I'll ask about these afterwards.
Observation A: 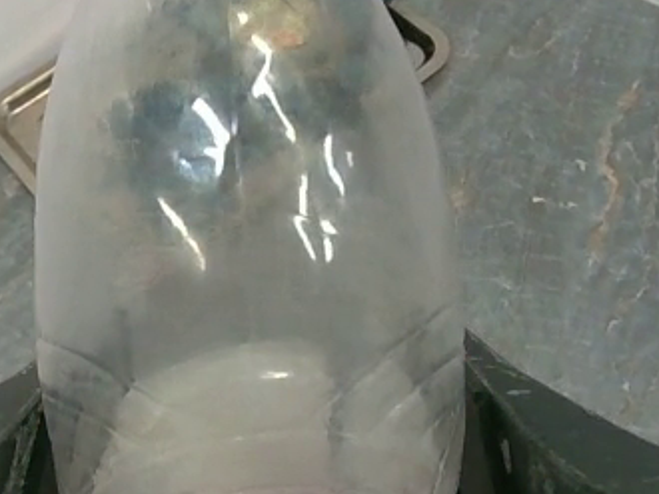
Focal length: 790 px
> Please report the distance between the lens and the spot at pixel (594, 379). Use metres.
Somewhere near 0.507 m.
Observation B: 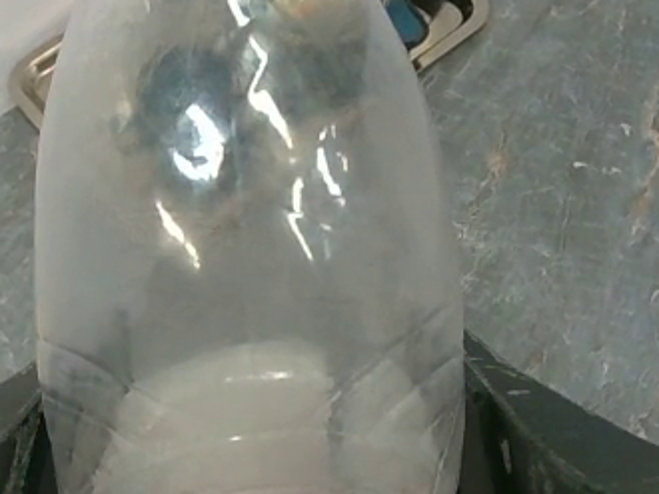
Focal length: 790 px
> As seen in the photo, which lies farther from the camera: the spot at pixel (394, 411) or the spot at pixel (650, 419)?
The spot at pixel (650, 419).
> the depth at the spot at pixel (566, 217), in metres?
Somewhere near 0.540 m.
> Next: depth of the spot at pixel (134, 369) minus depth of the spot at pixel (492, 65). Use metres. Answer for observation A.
Around -0.576 m, I think.
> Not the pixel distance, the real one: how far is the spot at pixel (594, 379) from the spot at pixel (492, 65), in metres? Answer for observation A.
Approximately 0.282 m.
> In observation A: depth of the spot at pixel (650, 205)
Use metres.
0.574 m from the camera.
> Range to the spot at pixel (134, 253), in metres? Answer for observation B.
0.080 m.
